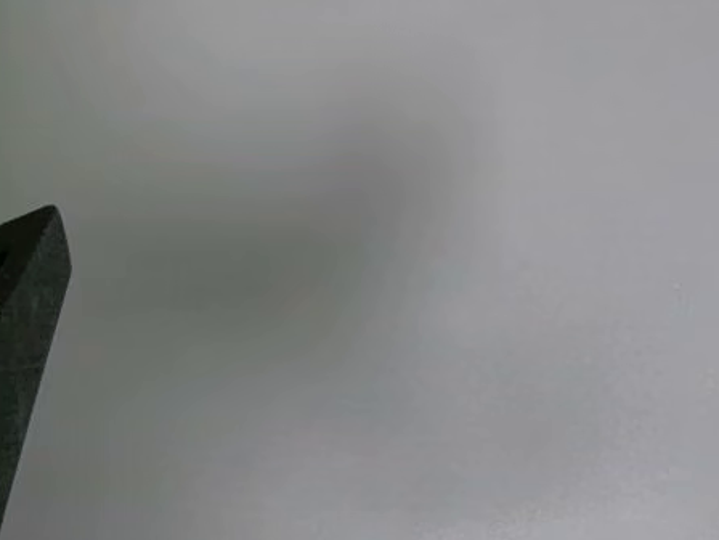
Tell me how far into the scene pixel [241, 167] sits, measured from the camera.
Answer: 24.6 cm
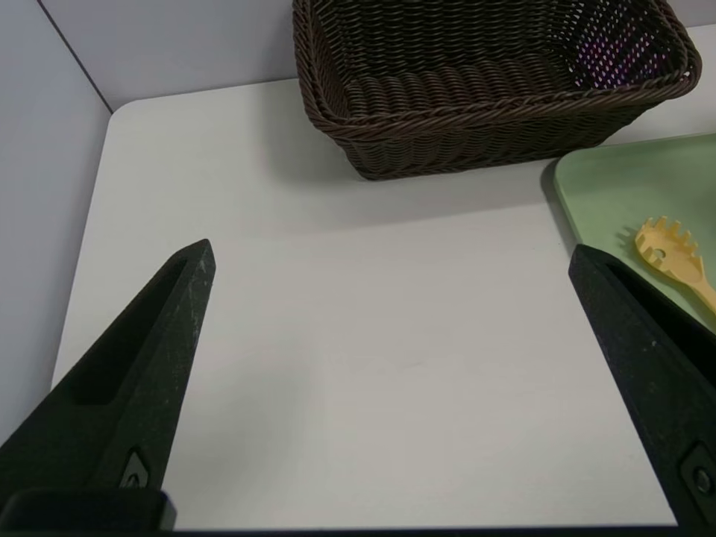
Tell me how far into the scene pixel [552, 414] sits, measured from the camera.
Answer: 32.7 cm
